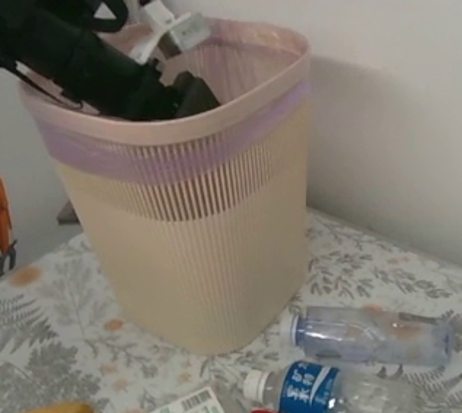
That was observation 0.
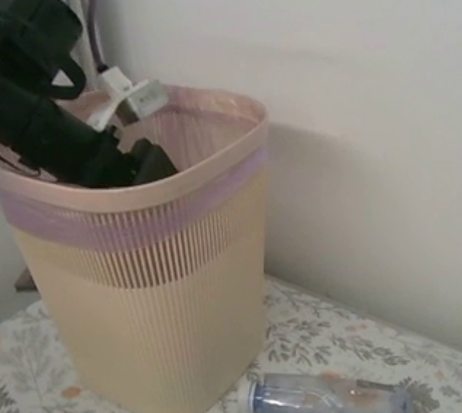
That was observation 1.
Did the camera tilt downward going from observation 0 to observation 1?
no
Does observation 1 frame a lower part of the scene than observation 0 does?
no
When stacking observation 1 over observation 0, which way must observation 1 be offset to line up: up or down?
up
